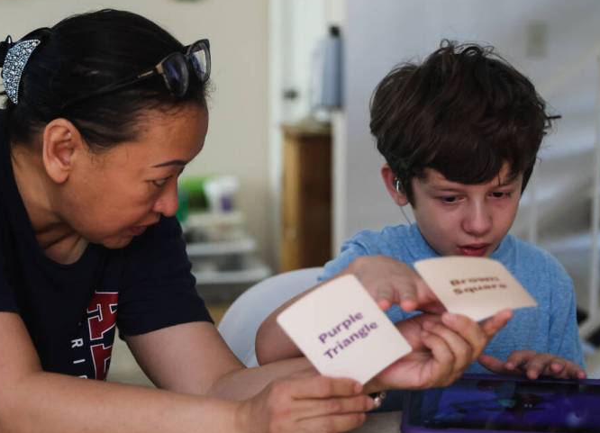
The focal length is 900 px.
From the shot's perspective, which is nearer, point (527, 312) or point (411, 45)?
point (527, 312)

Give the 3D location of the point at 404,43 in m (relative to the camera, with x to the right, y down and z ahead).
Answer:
(0.42, -0.70, 3.67)

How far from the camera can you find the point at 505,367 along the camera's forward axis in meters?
1.22

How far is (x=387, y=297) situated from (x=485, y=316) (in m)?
0.13

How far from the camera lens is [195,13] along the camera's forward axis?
16.4 feet

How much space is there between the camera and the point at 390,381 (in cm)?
103

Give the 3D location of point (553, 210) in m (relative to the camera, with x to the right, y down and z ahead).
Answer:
(1.09, -0.03, 3.90)

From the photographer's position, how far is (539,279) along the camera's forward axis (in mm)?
1517

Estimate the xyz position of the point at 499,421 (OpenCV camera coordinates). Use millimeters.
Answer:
(234, 241, 1058)

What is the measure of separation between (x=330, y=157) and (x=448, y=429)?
10.4 ft

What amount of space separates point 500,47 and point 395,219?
818 millimetres

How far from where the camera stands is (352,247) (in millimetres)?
1472

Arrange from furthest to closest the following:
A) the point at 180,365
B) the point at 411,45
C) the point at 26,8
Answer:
the point at 26,8
the point at 411,45
the point at 180,365

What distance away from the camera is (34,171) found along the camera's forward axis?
1.18 metres

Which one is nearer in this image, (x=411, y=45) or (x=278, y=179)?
(x=411, y=45)

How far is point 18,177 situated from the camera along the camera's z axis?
119cm

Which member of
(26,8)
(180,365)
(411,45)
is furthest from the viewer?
(26,8)

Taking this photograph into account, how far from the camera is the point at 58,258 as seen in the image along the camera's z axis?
127 cm

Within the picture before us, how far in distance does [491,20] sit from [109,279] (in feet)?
9.10

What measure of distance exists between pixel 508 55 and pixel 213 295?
1.99 m

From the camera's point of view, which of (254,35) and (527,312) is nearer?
(527,312)

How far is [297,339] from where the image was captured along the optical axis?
90 centimetres

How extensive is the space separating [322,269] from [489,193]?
0.31 meters
